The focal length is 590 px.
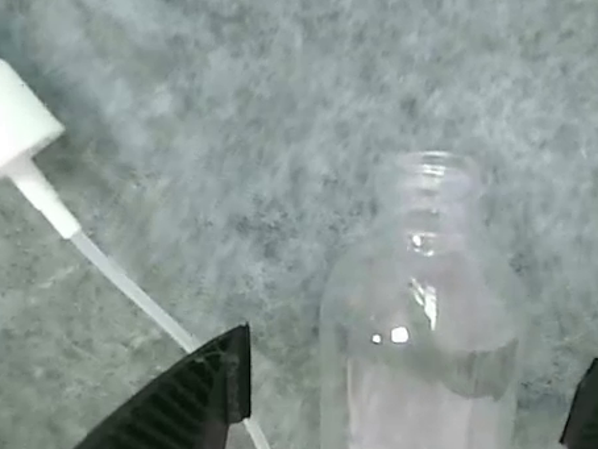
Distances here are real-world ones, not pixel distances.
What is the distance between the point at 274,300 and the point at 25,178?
0.064 meters

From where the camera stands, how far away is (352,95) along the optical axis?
0.132m

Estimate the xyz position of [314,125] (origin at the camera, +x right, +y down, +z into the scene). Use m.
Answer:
(0.003, -0.022, 0.135)

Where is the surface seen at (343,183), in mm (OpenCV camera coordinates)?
(10, -10, 139)

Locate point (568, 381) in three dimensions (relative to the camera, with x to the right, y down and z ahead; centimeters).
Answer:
(7.1, 4.1, 15.4)

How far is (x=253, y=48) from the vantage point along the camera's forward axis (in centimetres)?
13.0

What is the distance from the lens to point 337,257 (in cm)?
14.6

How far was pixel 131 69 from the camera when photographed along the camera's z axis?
133 mm

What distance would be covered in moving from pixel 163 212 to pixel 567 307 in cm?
10.2

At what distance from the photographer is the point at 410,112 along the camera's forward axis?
13.2 centimetres

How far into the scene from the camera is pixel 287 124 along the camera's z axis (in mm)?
135

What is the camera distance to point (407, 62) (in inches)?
5.07

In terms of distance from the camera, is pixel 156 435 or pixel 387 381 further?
pixel 387 381

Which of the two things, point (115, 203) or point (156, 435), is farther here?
point (115, 203)

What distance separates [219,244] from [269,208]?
0.016 meters

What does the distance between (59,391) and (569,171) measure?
0.143 meters

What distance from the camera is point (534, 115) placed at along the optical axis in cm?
13.1

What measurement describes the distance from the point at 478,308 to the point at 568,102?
0.172 ft

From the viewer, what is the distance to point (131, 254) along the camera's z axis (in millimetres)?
148
